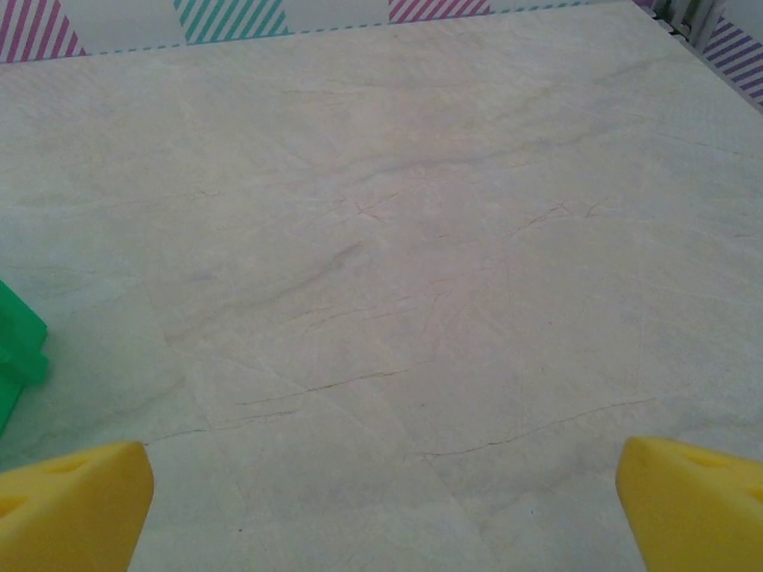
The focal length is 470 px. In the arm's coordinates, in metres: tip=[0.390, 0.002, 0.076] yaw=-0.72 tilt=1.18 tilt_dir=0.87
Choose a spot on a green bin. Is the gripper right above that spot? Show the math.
Green bin: pixel (18, 350)
Where the gripper would land: (393, 542)
Error right in the image ≈ -0.134 m
Error up in the image ≈ 0.061 m
Image right, in the arm's axes = (cos(yaw), sin(yaw)) = (cos(-0.72), sin(-0.72)) = (0.752, -0.659)
Image up, in the arm's axes = (-sin(yaw), cos(yaw)) = (0.659, 0.752)
Move = error right * image right + error up * image up = -0.134 * (0.752, -0.659) + 0.061 * (0.659, 0.752) = (-0.061, 0.134) m
Target = tip + move = (0.390, 0.002) + (-0.061, 0.134) = (0.329, 0.136) m
Length of the move = sqrt((-0.061)^2 + 0.134^2) = 0.147 m
Lined up (within 0.02 m)? 0.147 >= 0.02, so no
